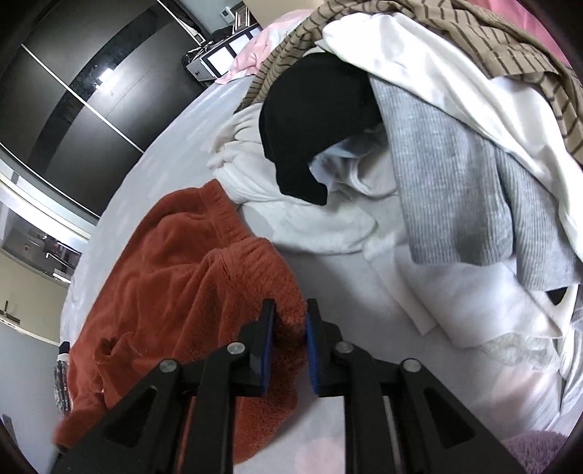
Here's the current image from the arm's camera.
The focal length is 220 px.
1. How much distance separates the camera from the point at x=387, y=166? Report lengths in centimeters.
14.2
2. please estimate depth for the point at x=422, y=156
Report lengths in centimeters.
9.8
3. If you measured straight from the point at x=129, y=117 to the point at x=387, y=166 with a ruler, what would you get? Report lengths in centimeters.
185.8
4. How far is the point at x=132, y=164 from where the picture was taken? Report lengths in centimeters.
139.4
